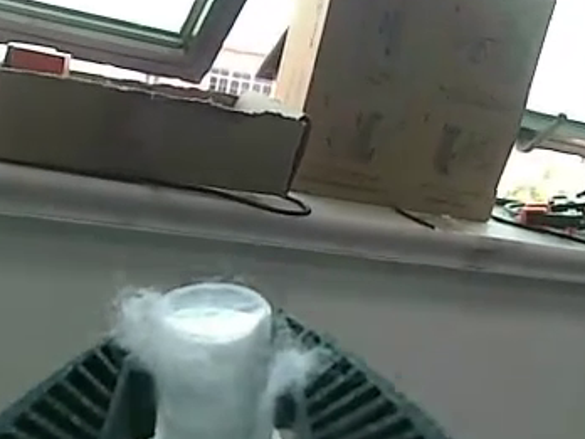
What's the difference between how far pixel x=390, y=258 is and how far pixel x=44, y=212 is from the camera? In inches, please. 4.7 in
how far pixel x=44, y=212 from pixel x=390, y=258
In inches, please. 9.2 in
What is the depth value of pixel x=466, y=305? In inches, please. 23.1 in
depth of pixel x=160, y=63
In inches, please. 25.4 in
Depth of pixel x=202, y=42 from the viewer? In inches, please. 25.1 in
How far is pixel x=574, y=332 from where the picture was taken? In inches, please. 25.3 in
